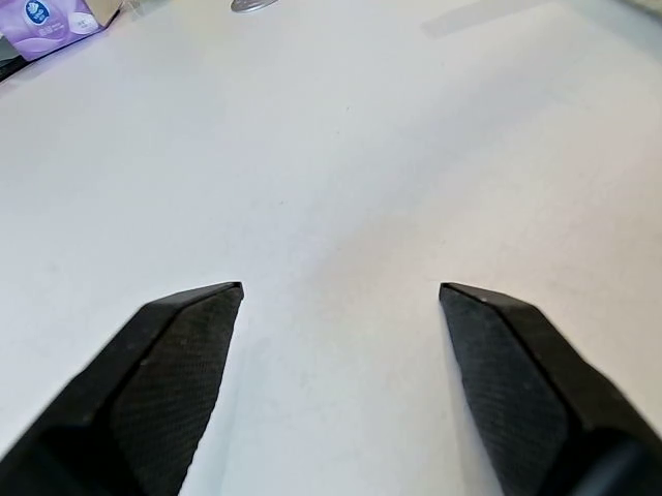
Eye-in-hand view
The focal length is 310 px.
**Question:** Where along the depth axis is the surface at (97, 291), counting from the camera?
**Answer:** The surface at (97, 291) lies at roughly 5.6 inches from the camera.

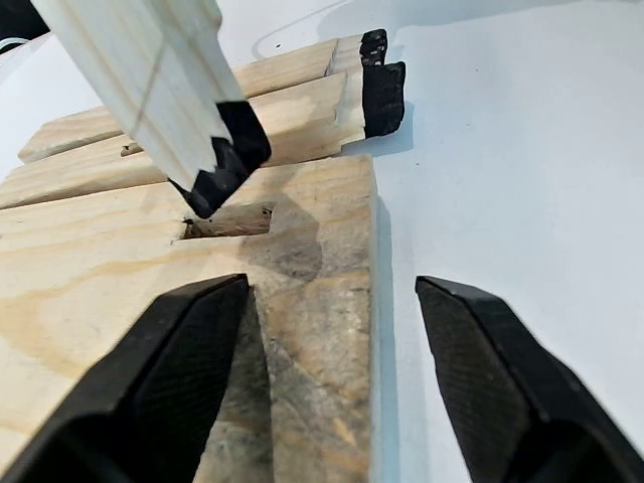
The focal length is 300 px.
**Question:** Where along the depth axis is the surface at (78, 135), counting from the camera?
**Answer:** The surface at (78, 135) lies at roughly 7.2 inches from the camera.

